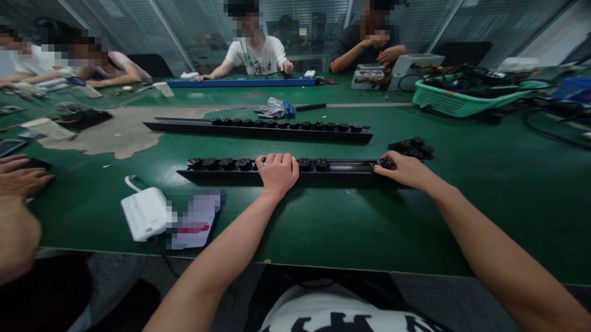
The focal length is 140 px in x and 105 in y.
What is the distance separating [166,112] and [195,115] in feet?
0.589

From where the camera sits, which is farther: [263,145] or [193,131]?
[193,131]

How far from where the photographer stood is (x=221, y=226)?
0.298 m

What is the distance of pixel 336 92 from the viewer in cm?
85.3

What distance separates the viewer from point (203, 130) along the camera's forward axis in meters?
0.571

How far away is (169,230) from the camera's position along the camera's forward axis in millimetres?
266

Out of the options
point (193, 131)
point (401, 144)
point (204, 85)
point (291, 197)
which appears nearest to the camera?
point (291, 197)

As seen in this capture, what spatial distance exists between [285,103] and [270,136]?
30.3 cm

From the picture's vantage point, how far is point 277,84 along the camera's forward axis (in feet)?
3.089

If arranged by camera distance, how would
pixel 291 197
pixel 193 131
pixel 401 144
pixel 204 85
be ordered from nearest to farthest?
pixel 291 197
pixel 401 144
pixel 193 131
pixel 204 85

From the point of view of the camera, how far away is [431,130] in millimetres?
520

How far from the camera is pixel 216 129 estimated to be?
0.573 m

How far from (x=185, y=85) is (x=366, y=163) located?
1.312m

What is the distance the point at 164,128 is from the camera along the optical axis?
59.7cm

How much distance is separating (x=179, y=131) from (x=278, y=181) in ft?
1.852

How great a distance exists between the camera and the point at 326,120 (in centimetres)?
62.0

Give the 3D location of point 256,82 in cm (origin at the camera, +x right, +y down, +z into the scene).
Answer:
(-26.9, -76.3, 93.0)

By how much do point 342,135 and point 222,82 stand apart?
0.993 m

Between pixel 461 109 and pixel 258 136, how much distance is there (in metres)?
0.787

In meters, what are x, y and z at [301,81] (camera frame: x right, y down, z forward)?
(0.025, -0.763, 0.928)

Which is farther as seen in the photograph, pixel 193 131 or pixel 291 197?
pixel 193 131

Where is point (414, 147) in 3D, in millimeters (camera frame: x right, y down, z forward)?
(343, -92, 424)

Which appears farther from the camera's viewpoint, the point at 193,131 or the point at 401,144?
the point at 193,131
